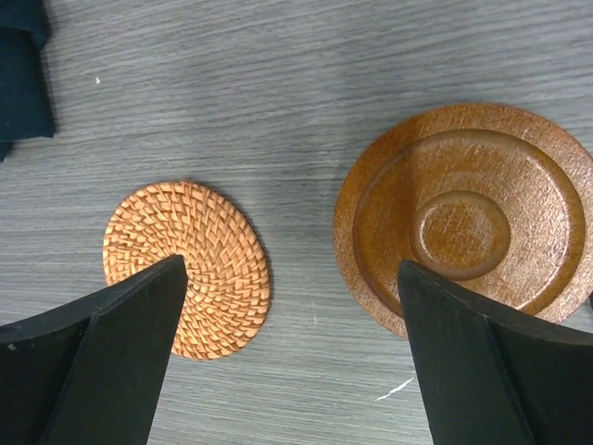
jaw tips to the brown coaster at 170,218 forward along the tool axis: 4 cm.
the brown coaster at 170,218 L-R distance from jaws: Left by 7 cm.
